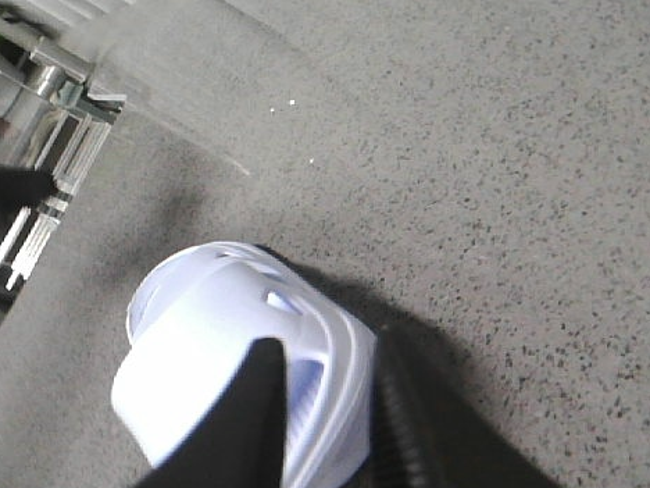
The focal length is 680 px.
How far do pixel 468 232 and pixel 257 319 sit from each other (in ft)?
0.360

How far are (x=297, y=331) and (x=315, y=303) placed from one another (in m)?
0.019

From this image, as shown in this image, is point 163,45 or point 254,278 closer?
point 254,278

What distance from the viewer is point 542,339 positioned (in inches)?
10.58

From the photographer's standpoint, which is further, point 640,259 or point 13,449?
point 13,449

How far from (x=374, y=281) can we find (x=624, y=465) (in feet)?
0.517

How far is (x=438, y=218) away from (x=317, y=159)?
13.6 cm

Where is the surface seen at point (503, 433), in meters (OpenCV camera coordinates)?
(0.068, 0.071, 0.265)

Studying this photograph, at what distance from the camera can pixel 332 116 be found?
46.2cm

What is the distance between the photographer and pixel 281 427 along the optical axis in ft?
0.332

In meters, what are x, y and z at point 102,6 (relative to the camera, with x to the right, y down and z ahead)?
(-0.406, -0.433, 1.223)

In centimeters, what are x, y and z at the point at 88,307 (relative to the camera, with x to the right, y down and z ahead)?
(-22.4, 6.0, 65.5)

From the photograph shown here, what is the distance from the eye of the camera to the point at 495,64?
356mm

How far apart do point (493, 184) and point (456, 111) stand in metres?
0.061

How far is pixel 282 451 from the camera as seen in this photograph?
0.105m

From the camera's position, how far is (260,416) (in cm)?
8.8

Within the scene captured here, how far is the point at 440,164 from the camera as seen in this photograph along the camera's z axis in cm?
35.7

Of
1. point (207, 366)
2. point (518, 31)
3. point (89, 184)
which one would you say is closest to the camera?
point (207, 366)

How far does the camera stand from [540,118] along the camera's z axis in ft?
1.037

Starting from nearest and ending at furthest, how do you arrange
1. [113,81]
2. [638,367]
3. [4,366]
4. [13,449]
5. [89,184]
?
[638,367], [13,449], [4,366], [89,184], [113,81]

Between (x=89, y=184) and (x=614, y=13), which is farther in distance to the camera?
(x=89, y=184)

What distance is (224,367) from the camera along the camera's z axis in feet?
0.875

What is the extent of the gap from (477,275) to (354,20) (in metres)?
0.266
